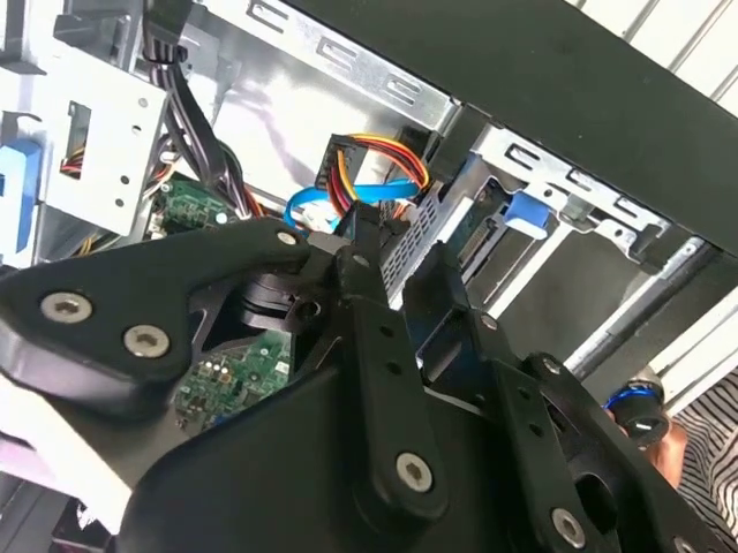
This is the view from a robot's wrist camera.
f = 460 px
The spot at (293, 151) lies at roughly 32.5 cm from the camera.
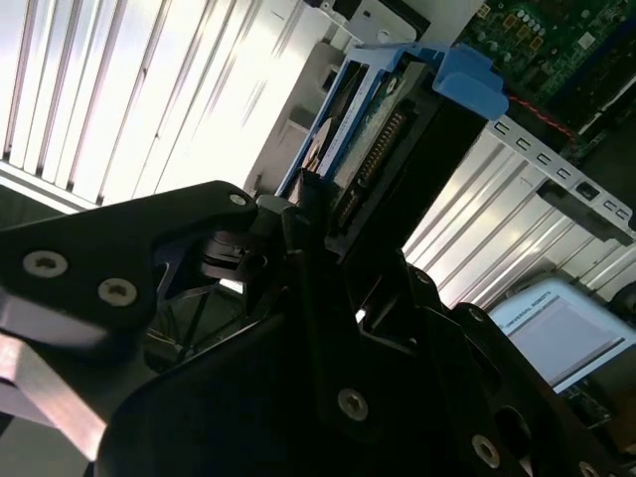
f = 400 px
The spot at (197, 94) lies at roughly 45.1 cm from the camera.
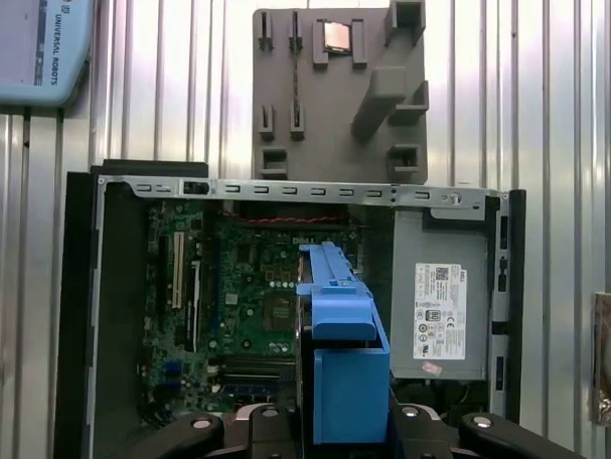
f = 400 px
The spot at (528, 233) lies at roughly 48.9 cm from the camera.
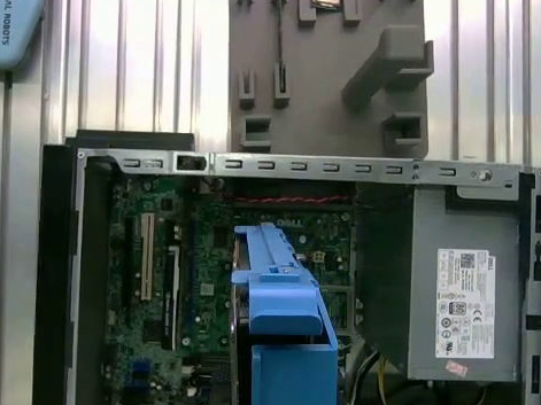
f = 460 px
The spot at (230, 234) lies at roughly 46.2 cm from the camera.
